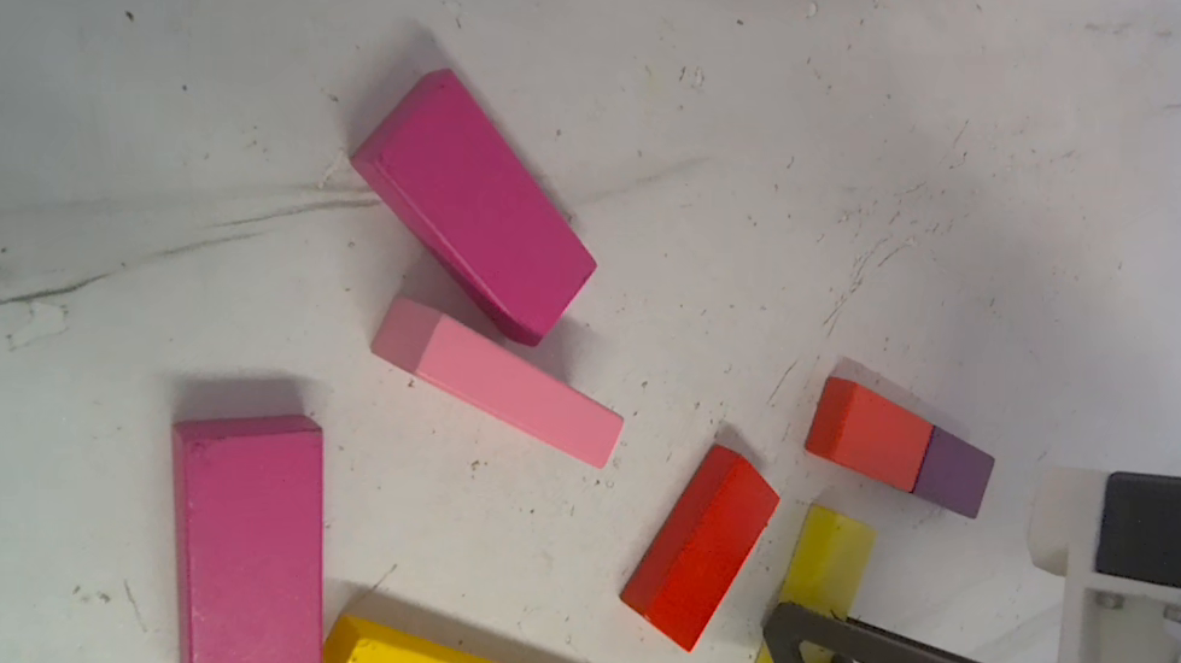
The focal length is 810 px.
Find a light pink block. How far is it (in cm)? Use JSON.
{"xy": [427, 344], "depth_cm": 18.2}
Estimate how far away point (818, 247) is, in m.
0.295
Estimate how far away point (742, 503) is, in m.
0.277
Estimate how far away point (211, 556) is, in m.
0.176
